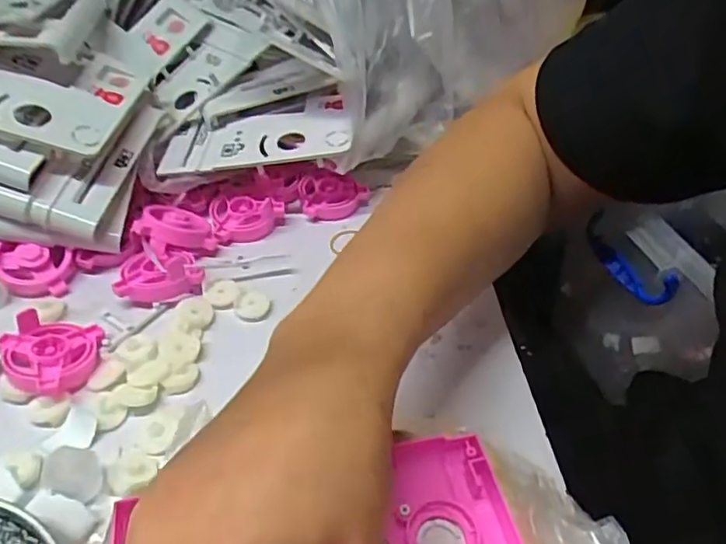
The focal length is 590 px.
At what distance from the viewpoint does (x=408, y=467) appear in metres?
0.275

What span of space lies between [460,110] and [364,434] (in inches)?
14.95

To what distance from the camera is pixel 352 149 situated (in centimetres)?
42.4

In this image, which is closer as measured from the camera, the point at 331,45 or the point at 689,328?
the point at 331,45

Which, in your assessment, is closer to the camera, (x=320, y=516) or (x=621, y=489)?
(x=320, y=516)

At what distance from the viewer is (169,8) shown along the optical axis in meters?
0.495

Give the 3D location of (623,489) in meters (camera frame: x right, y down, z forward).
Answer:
(0.165, 0.137, 0.375)

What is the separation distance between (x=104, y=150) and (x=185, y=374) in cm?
16.5

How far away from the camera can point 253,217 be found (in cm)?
44.3

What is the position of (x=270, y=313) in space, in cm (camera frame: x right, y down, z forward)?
(-6.0, 2.7, 38.5)

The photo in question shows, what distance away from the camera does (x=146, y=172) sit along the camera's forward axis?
43.1 cm

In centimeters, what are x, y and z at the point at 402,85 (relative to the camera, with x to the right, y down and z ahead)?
(3.0, -14.4, 45.9)

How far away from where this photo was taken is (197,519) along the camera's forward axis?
0.517 ft

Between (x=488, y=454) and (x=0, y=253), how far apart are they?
32.8 centimetres

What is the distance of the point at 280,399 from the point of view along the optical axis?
190 mm

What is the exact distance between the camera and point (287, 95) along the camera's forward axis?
46.4cm

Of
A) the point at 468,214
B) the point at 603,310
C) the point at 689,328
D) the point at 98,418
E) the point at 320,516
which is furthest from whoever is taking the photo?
the point at 603,310

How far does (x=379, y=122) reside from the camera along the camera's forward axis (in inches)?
18.10

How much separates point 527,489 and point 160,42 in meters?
0.430

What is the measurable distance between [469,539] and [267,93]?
359mm

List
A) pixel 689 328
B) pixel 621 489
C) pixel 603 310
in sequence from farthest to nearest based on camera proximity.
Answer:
pixel 603 310
pixel 689 328
pixel 621 489

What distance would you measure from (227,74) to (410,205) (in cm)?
27.4

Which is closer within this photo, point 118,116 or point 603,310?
point 118,116
